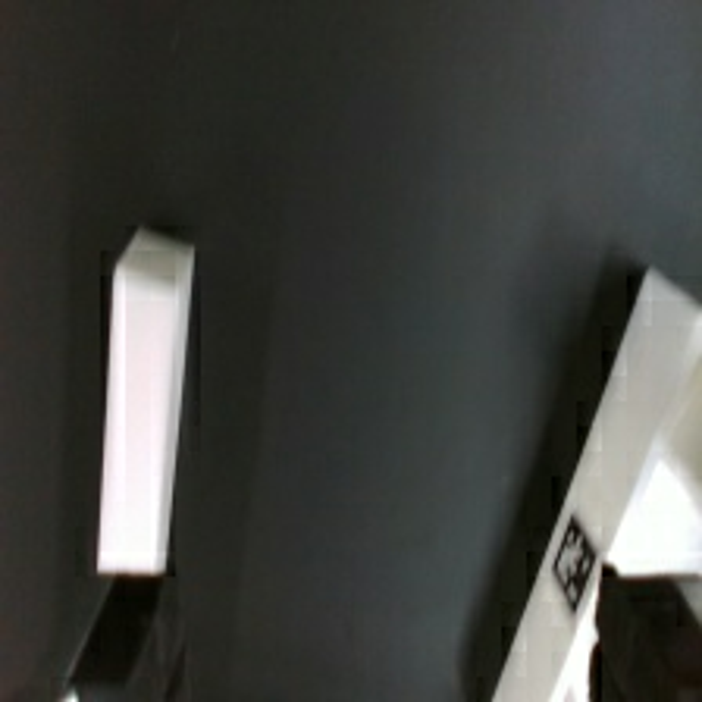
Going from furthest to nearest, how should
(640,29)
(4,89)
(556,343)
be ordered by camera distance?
1. (556,343)
2. (640,29)
3. (4,89)

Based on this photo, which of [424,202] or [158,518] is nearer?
[158,518]

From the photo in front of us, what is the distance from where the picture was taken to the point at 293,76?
0.618ft

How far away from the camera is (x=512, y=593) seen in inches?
9.78

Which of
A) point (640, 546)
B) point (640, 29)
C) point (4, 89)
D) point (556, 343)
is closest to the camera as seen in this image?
point (4, 89)

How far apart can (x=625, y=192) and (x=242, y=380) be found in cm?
16.9

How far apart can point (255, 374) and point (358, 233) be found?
0.182ft

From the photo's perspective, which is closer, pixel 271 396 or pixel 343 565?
pixel 271 396

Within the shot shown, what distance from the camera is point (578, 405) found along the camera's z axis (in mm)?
231

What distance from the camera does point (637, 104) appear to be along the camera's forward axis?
0.205 m

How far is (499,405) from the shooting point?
22.7cm

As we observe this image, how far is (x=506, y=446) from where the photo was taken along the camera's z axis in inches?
9.10

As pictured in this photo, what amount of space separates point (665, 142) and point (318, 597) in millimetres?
191

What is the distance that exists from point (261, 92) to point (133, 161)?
0.166ft

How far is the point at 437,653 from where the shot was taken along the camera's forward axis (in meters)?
0.251

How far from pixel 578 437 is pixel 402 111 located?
0.398ft

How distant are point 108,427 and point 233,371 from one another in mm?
51

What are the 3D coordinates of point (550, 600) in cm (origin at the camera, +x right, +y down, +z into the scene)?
(9.2, 6.8, 23.5)

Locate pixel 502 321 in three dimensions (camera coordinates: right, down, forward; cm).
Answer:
(6.5, -0.6, 21.9)

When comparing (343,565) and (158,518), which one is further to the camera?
(343,565)

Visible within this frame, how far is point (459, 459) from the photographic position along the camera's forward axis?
0.755 feet

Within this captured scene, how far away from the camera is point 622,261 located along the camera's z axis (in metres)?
0.219

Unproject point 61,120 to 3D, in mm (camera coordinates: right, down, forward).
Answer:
(-108, -46, 182)
